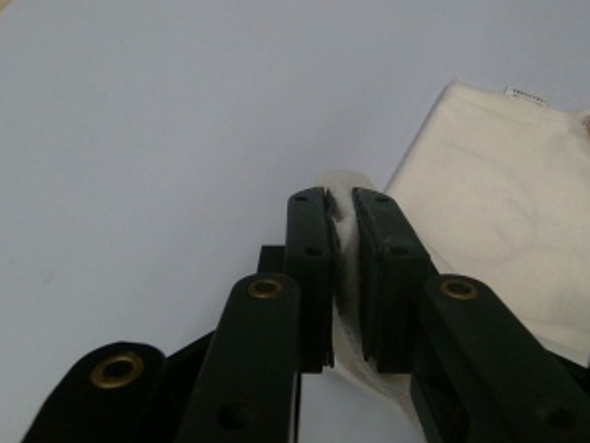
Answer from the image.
<question>Report the depth value at the point at (455, 170).
A) 0.128 m
B) 0.186 m
C) 0.088 m</question>
<answer>B</answer>
<question>Report the depth value at the point at (227, 24).
A) 0.124 m
B) 0.067 m
C) 0.232 m
D) 0.434 m</question>
<answer>C</answer>
<question>Report the depth value at the point at (337, 390).
A) 0.159 m
B) 0.099 m</question>
<answer>A</answer>
<question>Report the depth value at the point at (174, 58).
A) 0.405 m
B) 0.228 m</question>
<answer>B</answer>
<question>Report the depth value at the point at (553, 150).
A) 0.090 m
B) 0.376 m
C) 0.044 m
D) 0.184 m</question>
<answer>D</answer>
